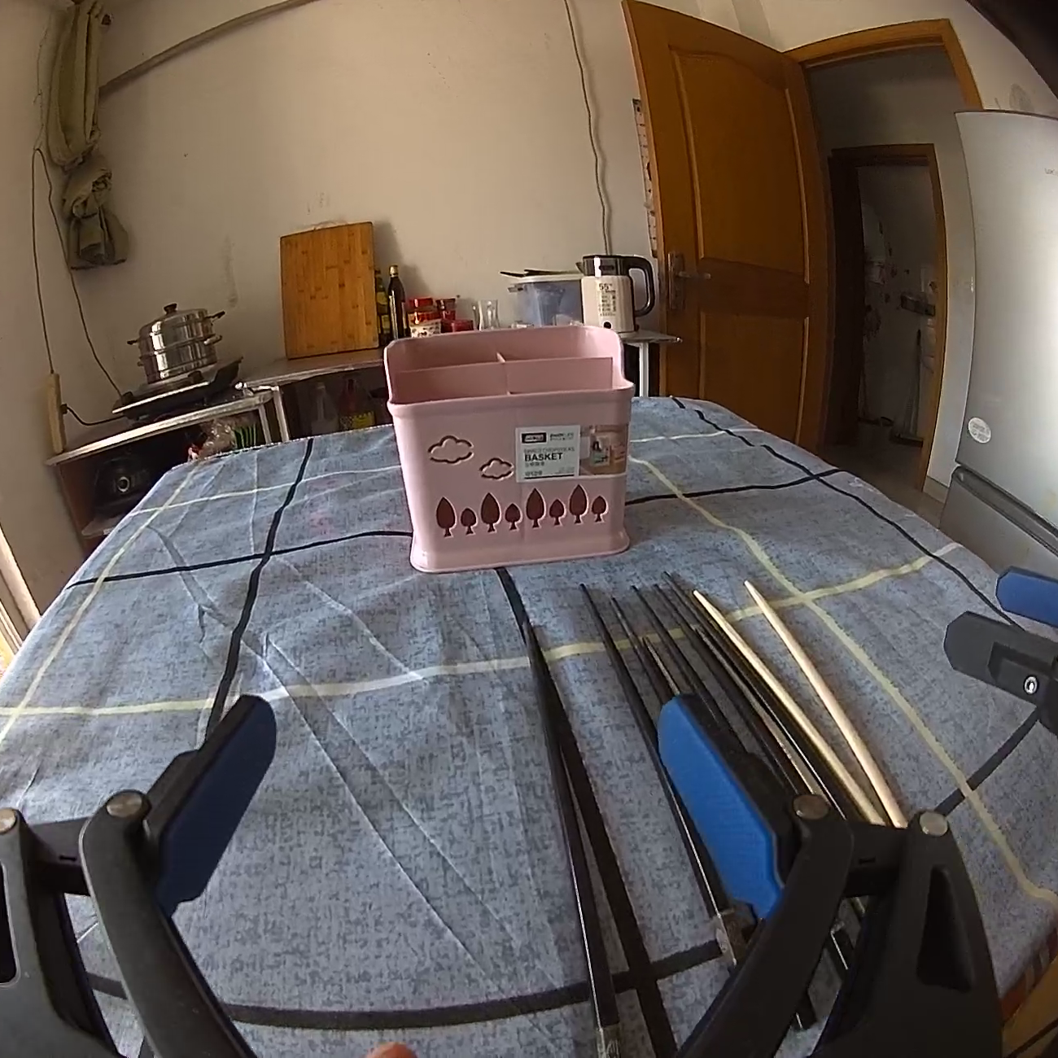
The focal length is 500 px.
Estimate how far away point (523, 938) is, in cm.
12.5
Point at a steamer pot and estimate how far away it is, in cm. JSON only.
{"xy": [179, 347], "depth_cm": 115.7}
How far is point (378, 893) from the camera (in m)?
0.14
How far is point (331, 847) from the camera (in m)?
0.16
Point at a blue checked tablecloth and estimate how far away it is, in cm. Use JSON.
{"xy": [350, 619], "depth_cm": 27.8}
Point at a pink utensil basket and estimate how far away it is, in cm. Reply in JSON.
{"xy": [510, 456], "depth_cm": 29.2}
